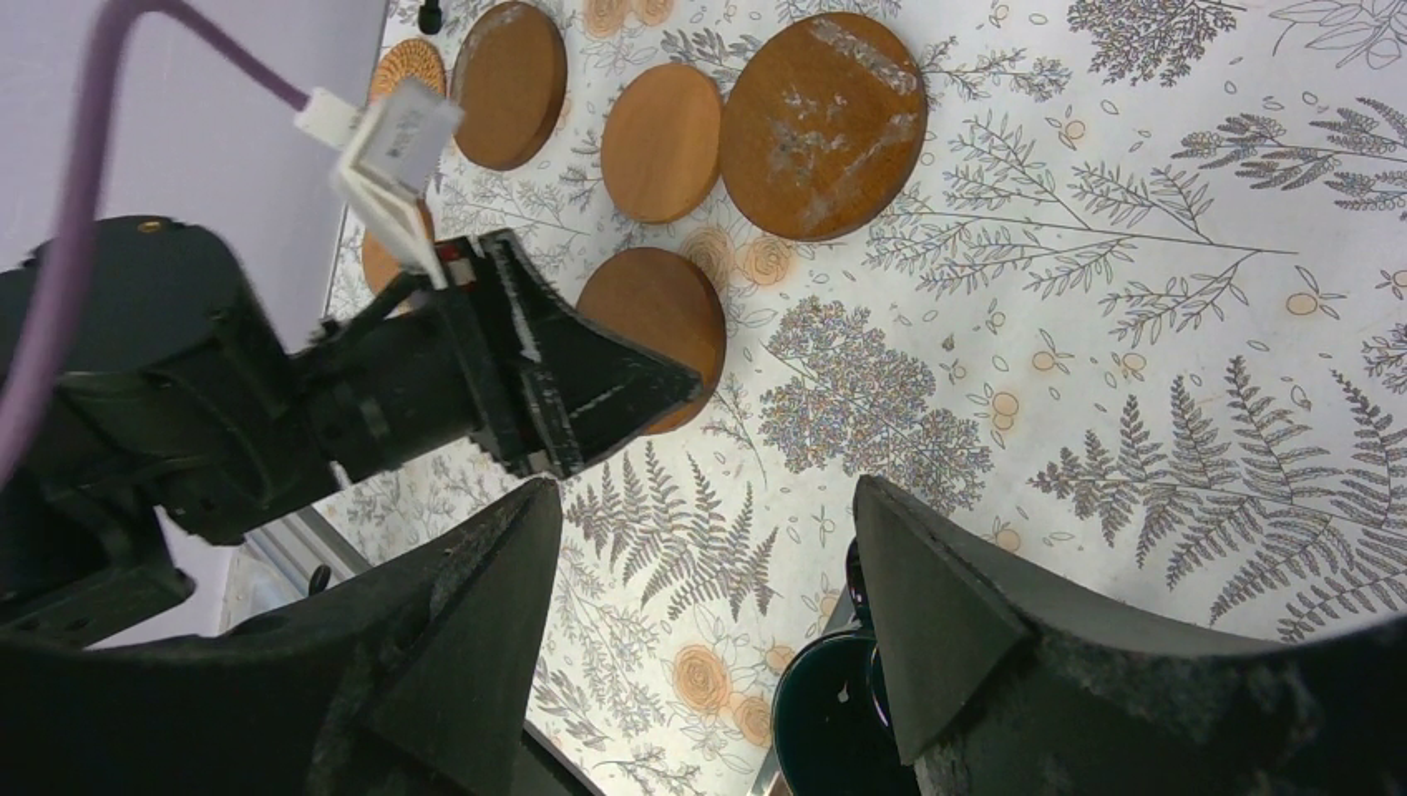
**Question:** the brown coaster located at <828, 100>, width
Options: 45.2 centimeters | 10.6 centimeters | 21.9 centimeters | 5.1 centimeters
**Answer:** 10.6 centimeters

**Question:** Measure the straight-line distance from the brown coaster located at <828, 100> to the orange coaster located at <666, 115>.
Options: 10.4 centimeters | 19.4 centimeters
**Answer:** 10.4 centimeters

